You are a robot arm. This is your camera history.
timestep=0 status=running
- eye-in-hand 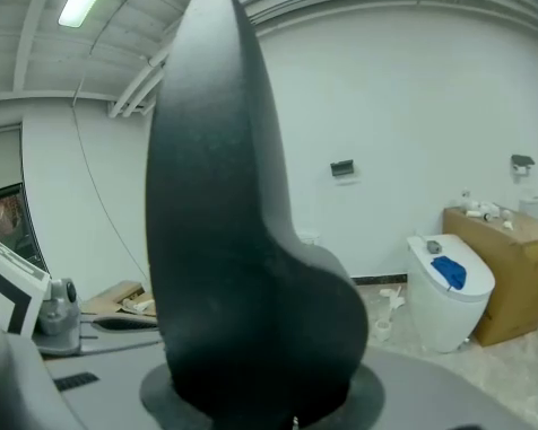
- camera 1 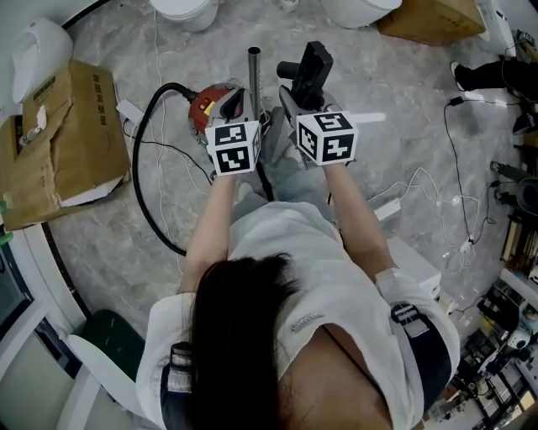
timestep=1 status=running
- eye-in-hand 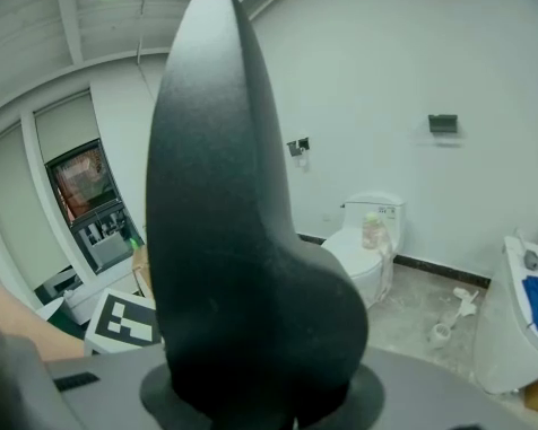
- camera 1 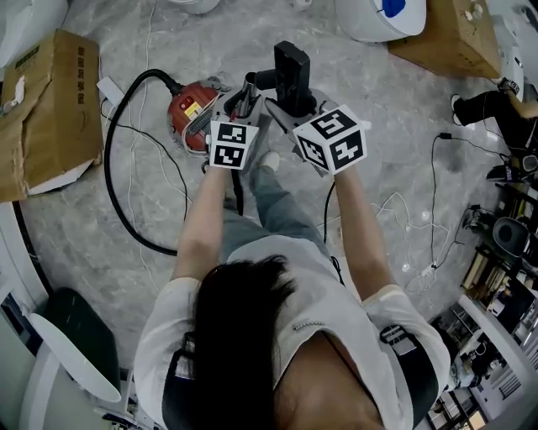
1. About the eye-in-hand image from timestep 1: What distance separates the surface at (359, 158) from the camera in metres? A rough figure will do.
1.2
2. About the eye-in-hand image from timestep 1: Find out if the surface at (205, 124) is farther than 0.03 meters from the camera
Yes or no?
Yes.
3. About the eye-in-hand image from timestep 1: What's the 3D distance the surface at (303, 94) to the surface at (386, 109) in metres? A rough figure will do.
0.7
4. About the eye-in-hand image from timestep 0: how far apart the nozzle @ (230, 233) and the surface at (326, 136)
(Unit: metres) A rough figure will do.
1.4
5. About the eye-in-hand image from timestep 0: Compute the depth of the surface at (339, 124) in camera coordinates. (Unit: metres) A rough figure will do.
1.2
